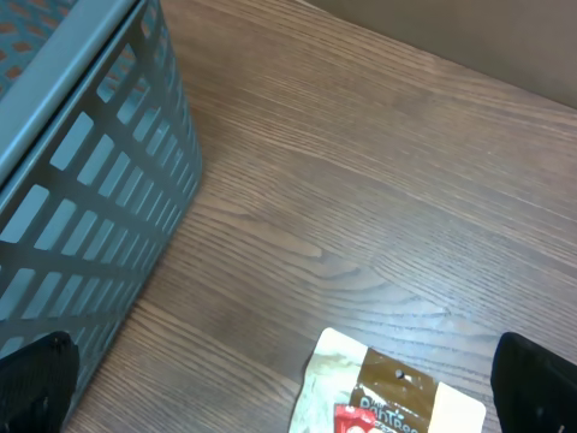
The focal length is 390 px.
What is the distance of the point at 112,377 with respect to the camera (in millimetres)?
363

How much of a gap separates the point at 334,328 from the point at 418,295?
0.288ft

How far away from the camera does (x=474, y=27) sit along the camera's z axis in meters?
0.393

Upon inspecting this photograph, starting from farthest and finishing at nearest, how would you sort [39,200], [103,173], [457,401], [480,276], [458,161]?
1. [458,161]
2. [480,276]
3. [457,401]
4. [103,173]
5. [39,200]

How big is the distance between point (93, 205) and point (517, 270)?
37.7 cm

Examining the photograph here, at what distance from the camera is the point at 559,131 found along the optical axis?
16.44 inches

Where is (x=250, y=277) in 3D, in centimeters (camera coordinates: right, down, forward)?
(-3.7, 6.0, 38.4)

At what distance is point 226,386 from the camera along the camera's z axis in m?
0.360

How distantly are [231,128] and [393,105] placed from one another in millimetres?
179

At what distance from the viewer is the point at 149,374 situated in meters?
0.363

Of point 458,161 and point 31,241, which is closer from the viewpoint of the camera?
point 31,241

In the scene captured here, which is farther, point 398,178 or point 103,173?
point 398,178

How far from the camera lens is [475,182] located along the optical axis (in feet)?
1.329

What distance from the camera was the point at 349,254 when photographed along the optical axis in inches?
15.30

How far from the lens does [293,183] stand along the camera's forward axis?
408 mm

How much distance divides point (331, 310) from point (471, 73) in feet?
0.997

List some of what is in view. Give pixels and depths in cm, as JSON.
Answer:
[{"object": "grey slatted basket", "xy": [37, 156], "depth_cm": 14.6}]

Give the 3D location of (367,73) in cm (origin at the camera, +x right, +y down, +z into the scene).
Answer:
(8.8, -16.0, 43.9)
